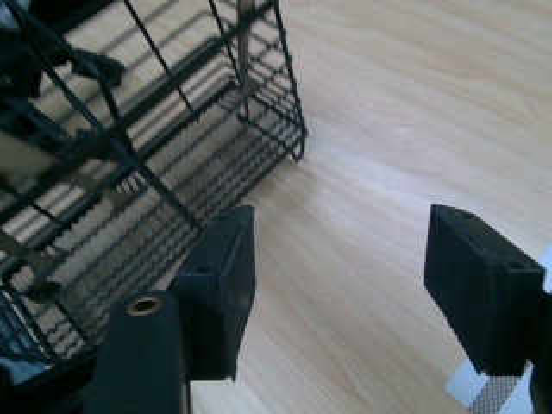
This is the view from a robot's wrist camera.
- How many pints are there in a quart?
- Two pints
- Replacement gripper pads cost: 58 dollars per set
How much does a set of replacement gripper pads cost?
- A set of replacement gripper pads costs 58 dollars.
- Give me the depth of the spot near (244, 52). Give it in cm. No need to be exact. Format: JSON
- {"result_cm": 24}
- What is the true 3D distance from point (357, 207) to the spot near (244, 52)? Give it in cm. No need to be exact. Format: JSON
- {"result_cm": 12}
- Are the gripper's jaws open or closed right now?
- The gripper is open, with a clear gap between its two jaws.
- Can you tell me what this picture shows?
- Two dark gripper fingers are held over a light wood-grain surface, with a black wire rack or basket at the upper left.
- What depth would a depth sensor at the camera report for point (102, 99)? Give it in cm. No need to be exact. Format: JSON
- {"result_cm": 36}
